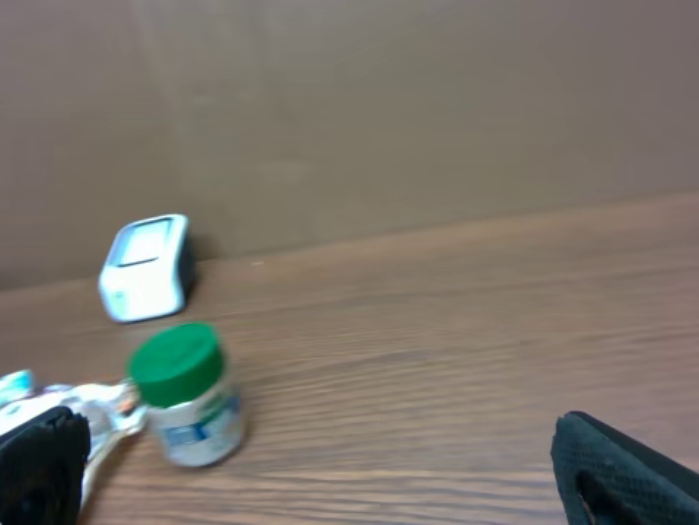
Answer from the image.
**Question:** If the white scanner located at (x=144, y=269) were picked up and set down right beside the green-lidded jar located at (x=185, y=394), would it have moved mostly toward the camera or away from the camera?
**Answer:** Toward the camera

**Question:** A robot ignoring depth compares the image sizes of the white scanner located at (x=144, y=269) and the green-lidded jar located at (x=185, y=394). Would it underestimate or overestimate the true size of the green-lidded jar located at (x=185, y=394) relative to the white scanner located at (x=144, y=269)?
**Answer:** Overestimate

